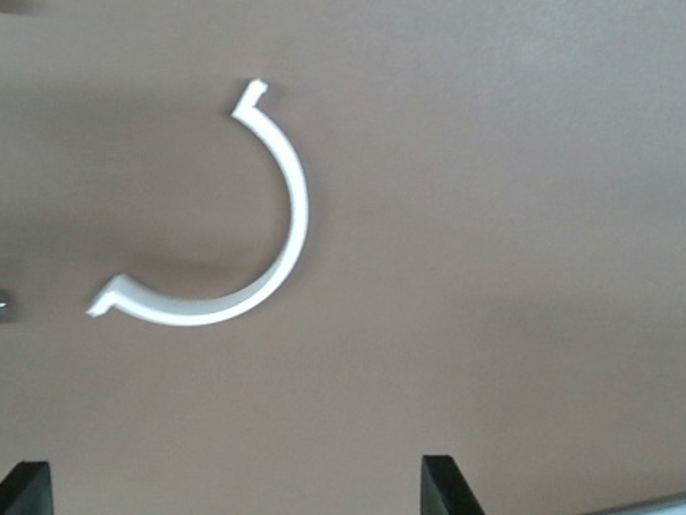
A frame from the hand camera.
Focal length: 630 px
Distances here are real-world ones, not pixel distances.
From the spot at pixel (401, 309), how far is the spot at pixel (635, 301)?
16.9 cm
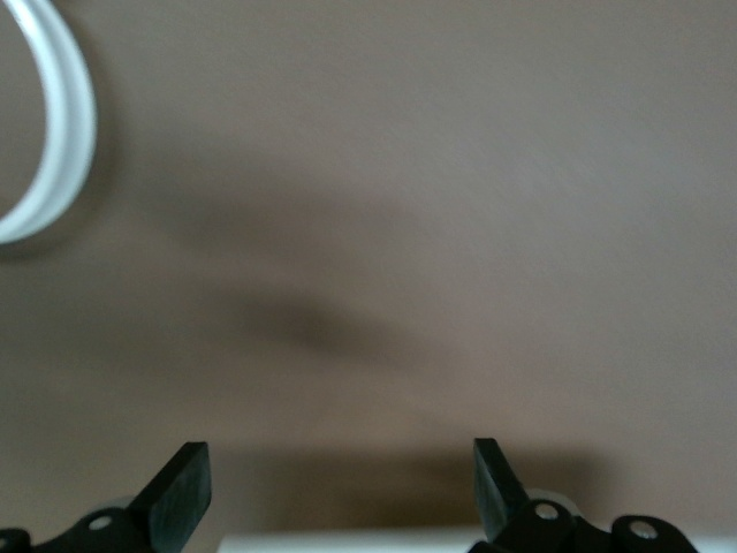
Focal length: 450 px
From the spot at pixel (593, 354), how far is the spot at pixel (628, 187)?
9.6 cm
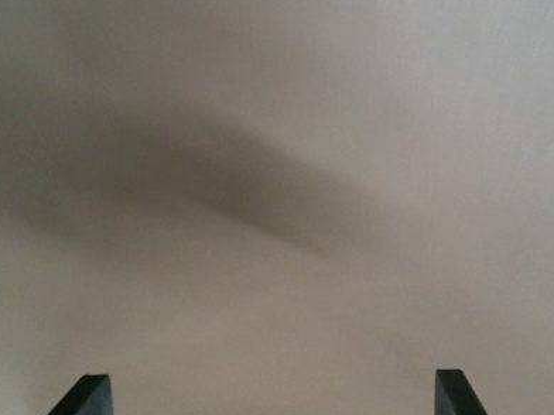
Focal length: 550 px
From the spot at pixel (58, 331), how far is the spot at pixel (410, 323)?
17.6 cm
